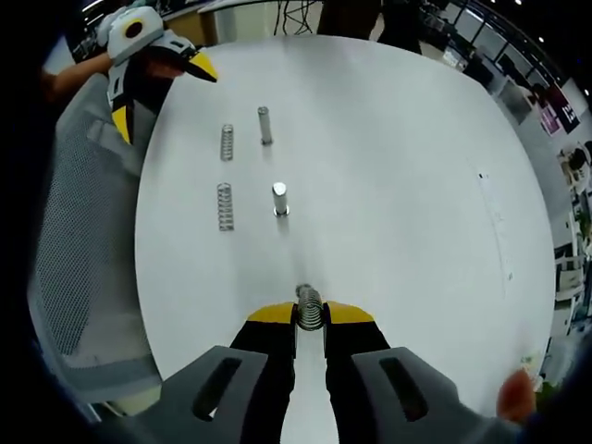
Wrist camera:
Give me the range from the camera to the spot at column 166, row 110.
Roughly 249 mm from the viewpoint.
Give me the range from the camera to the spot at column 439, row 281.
Roughly 196 mm from the viewpoint.
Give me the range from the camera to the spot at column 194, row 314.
Roughly 168 mm from the viewpoint.
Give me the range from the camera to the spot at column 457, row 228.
Roughly 221 mm from the viewpoint.
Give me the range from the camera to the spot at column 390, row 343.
Roughly 172 mm from the viewpoint.
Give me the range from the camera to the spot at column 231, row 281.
Roughly 182 mm from the viewpoint.
